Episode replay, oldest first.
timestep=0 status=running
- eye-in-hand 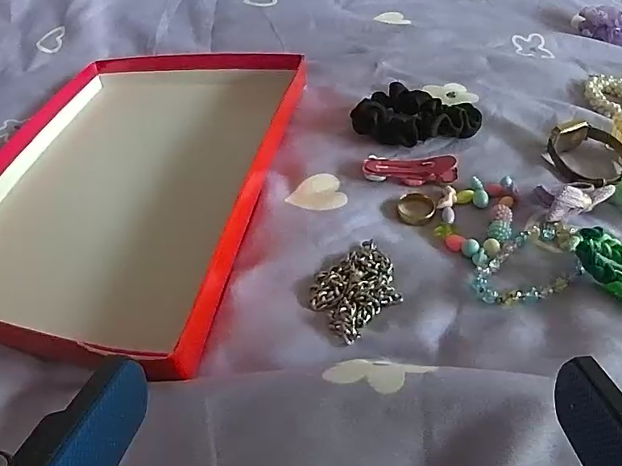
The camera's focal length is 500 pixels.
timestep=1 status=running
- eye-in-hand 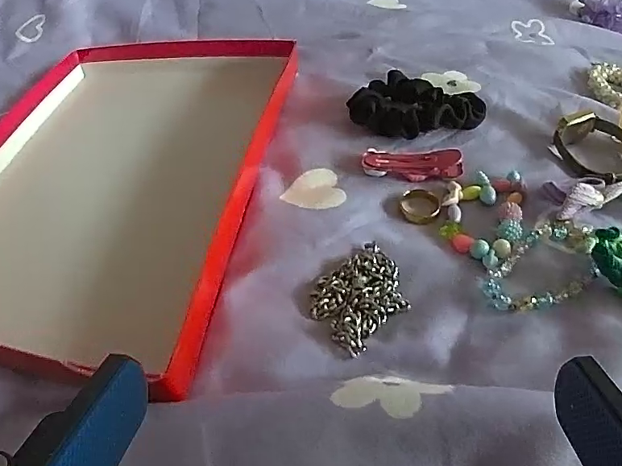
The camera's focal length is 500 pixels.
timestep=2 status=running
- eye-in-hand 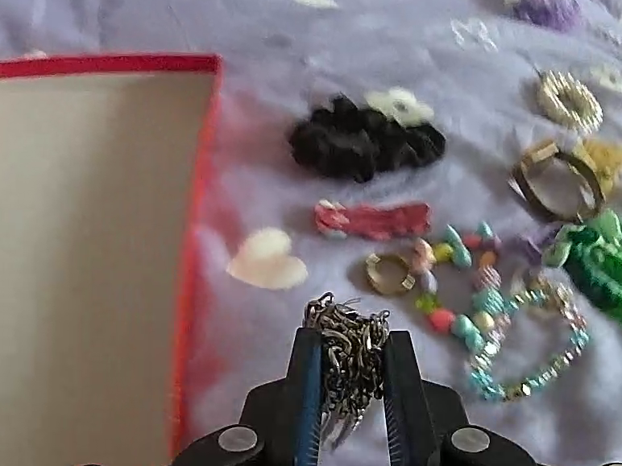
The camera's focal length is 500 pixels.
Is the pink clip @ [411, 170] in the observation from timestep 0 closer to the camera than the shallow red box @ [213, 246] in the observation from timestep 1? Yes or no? No.
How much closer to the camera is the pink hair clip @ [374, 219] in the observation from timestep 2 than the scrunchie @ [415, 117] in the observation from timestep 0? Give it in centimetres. 6.6
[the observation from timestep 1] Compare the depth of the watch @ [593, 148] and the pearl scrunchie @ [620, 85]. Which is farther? pearl scrunchie
